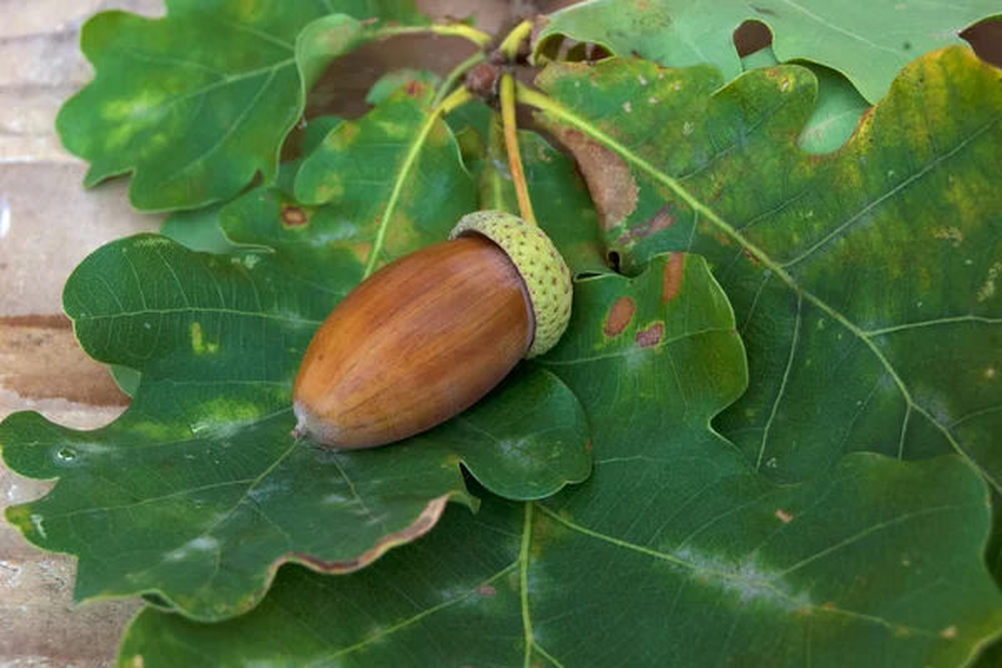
would the acorn at x=433, y=334 be more than 30 millimetres across
(1) No (2) Yes
Answer:
(1) No
Estimate the actual length of the acorn at x=433, y=334.
(1) 30 millimetres (2) 9 millimetres (3) 16 millimetres (4) 54 millimetres
Answer:
(1) 30 millimetres
The acorn at x=433, y=334 is how far from the camera?
(1) 71 millimetres (2) 38 millimetres (3) 131 millimetres (4) 21 millimetres
Answer:
(3) 131 millimetres
Could you estimate how far the acorn cap at x=531, y=271 is from the camera?
(1) 302 millimetres (2) 203 millimetres (3) 137 millimetres (4) 92 millimetres
Answer:
(3) 137 millimetres
